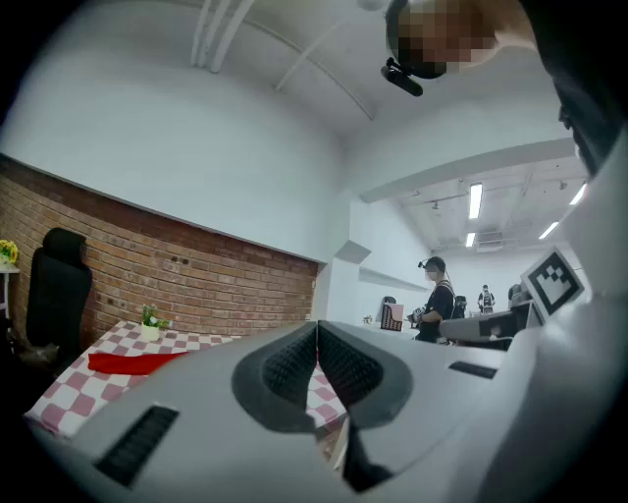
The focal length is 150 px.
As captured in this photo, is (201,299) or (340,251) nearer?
(201,299)

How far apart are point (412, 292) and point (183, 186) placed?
15.249 ft

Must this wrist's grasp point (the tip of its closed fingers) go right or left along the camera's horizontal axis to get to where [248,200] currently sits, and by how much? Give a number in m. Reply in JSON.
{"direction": "left", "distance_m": 0.443}

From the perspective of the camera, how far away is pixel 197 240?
2.665ft

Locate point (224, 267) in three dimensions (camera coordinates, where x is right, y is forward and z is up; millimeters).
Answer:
(-604, 912, -116)

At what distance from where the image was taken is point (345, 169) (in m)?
1.623

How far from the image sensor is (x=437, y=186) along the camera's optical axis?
2.096m

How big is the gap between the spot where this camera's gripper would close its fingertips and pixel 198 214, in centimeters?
93.6

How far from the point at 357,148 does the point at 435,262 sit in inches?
62.72

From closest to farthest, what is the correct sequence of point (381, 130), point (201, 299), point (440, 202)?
point (201, 299) → point (381, 130) → point (440, 202)

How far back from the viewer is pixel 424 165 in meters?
0.926

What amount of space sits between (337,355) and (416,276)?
412.3 centimetres

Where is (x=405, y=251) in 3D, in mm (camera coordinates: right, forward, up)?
(1917, 2816, -31)

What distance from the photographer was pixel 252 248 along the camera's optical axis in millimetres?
1055

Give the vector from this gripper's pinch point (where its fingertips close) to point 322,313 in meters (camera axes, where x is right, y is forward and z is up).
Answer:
(0.066, 1.128, -0.501)

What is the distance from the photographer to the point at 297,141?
48.59 inches

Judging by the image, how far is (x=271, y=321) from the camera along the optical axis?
108.6 cm

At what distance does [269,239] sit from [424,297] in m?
5.674

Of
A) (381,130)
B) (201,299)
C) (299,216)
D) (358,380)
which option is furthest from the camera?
(381,130)

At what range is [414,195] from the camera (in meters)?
2.487

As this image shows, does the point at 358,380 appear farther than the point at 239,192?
No

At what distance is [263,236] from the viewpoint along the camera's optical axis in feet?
3.194

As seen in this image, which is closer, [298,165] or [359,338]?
[359,338]

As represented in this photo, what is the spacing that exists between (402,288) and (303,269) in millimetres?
2737

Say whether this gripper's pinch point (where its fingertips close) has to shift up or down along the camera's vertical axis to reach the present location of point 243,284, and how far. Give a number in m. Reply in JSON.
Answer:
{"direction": "down", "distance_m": 0.188}

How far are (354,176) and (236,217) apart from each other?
1.269 metres

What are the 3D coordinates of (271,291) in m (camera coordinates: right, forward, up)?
(-0.333, 1.119, -0.320)
